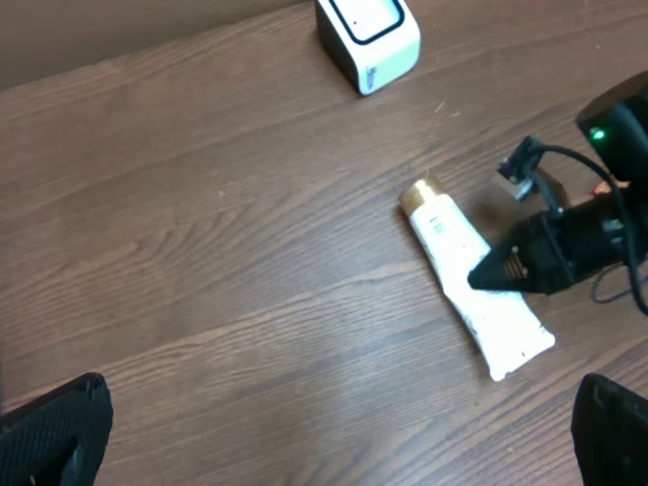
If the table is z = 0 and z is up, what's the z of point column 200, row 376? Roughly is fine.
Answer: It's 0 centimetres up.
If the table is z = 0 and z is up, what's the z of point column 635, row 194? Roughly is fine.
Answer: Its height is 17 centimetres.
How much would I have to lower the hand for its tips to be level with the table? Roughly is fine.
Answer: I'd estimate 38 centimetres.
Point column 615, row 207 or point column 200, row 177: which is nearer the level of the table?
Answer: It's point column 200, row 177.
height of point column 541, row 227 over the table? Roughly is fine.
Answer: Its height is 13 centimetres.
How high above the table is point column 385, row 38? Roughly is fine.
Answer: It's 6 centimetres up.
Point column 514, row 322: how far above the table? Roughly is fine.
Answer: Its height is 3 centimetres.
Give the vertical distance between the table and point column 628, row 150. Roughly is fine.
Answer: It's 20 centimetres up.
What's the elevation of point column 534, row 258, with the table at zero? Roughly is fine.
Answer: Its height is 11 centimetres.
